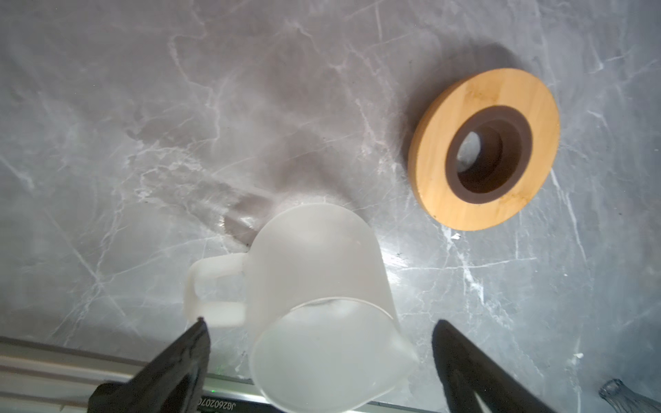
Less than 40 centimetres from the camera: is that where the surface at <538, 275> is? Yes
depth from camera for the surface at <390, 120>
Give it in cm. Digits only. 16.5
Depth comparison between the surface at <214, 283> and the surface at <409, 83>: which is farther? surface at <214, 283>
Depth comparison between the surface at <92, 190> and the surface at <173, 335>: which is farther? surface at <173, 335>
Calculate the distance from the surface at <173, 335> to the surface at <390, 120>. Give it in cm. Digits only. 24.4
How far does the camera sit from the surface at <394, 196> in cm? Digits only. 18.4
